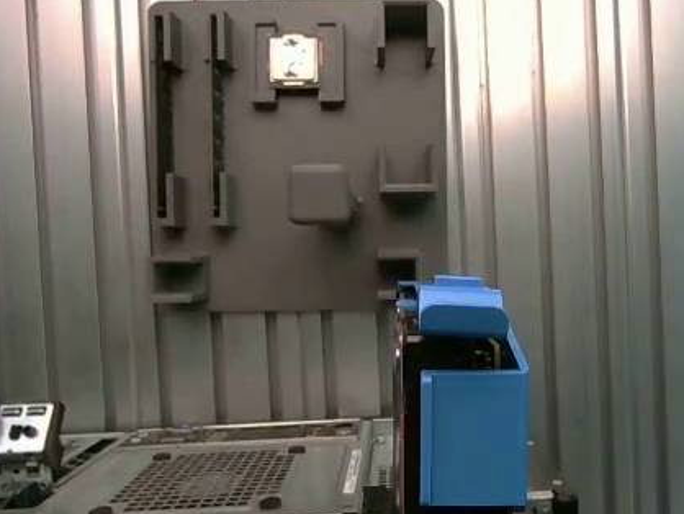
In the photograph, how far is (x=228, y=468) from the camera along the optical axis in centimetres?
37.1

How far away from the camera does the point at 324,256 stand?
1.519 ft

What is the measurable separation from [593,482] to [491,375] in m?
0.40

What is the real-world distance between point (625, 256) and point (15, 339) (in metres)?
0.45

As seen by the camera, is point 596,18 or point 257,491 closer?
point 257,491

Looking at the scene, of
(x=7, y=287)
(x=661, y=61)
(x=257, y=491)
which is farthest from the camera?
(x=7, y=287)

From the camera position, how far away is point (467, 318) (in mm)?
121

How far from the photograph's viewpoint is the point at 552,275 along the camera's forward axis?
1.493 feet

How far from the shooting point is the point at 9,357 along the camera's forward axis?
491 mm

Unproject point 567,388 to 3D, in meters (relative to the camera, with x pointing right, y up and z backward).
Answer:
(0.163, -0.096, -0.454)

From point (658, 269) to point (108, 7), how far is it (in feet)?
1.44

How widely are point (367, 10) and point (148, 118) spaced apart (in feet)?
0.57

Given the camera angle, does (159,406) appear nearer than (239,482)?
No

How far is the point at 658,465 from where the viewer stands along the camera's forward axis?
1.471 feet

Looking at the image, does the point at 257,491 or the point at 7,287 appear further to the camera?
the point at 7,287

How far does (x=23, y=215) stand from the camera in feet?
1.60

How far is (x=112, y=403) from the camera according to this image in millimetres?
486

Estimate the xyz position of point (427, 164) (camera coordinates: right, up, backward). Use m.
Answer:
(0.060, 0.064, -0.444)

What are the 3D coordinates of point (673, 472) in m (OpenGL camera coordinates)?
(0.243, -0.158, -0.447)

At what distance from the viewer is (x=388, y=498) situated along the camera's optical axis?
0.14m

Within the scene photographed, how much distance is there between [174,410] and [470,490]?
1.316 ft

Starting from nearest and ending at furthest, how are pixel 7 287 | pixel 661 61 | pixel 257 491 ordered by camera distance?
pixel 257 491 → pixel 661 61 → pixel 7 287

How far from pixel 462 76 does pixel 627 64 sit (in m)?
0.12
